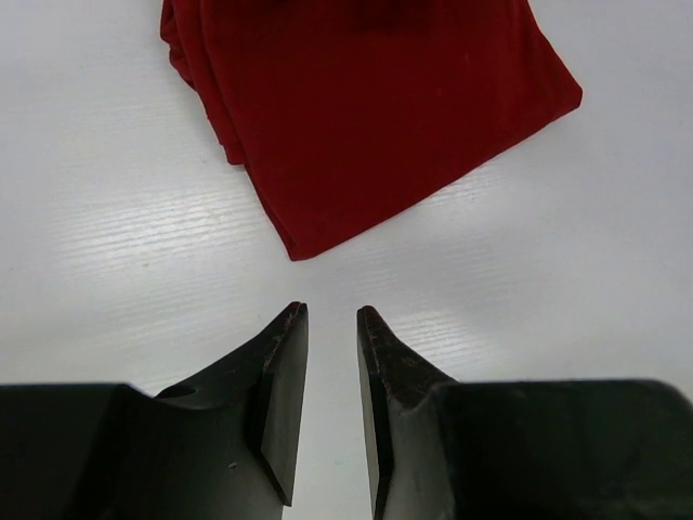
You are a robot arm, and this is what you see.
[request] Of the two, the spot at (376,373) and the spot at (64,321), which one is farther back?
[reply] The spot at (64,321).
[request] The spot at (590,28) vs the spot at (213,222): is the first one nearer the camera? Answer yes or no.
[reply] No.
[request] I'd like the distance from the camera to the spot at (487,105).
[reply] 29.3 cm.
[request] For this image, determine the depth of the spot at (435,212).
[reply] 31.0 cm.
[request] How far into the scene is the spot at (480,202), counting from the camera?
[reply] 31.6 cm.
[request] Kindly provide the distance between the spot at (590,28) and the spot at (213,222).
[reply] 32.5 cm.
